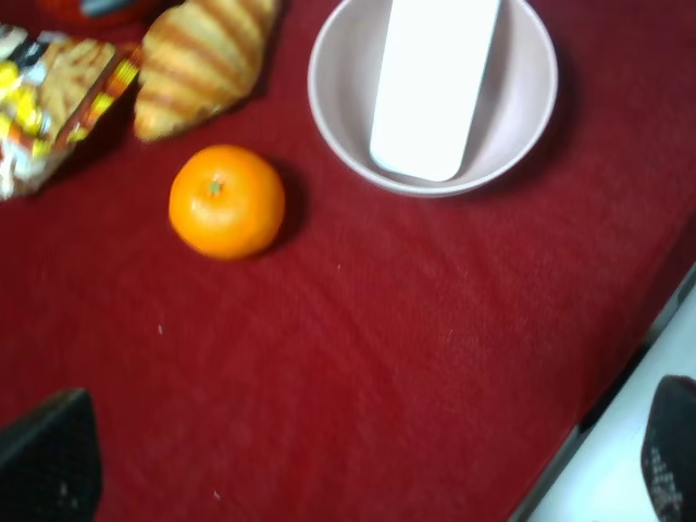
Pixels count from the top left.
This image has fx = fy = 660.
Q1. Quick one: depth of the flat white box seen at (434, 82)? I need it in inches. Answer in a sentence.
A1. The depth of the flat white box seen at (434, 82) is 16.5 inches.

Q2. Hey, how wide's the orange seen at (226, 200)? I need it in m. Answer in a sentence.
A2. From the image, the width of the orange seen at (226, 200) is estimated at 0.074 meters.

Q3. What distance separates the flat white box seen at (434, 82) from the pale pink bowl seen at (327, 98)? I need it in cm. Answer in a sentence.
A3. A string stretched from the flat white box seen at (434, 82) to the pale pink bowl seen at (327, 98) would measure 6.9 centimeters.

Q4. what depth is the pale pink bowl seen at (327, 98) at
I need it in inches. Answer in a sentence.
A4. The pale pink bowl seen at (327, 98) lies at roughly 16.9 inches from the camera.

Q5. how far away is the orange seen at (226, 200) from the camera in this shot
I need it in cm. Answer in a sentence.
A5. The camera sees the orange seen at (226, 200) at a depth of 41.8 centimeters.

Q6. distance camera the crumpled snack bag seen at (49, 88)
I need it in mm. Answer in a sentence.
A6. The range from the camera to the crumpled snack bag seen at (49, 88) is 459 millimeters.

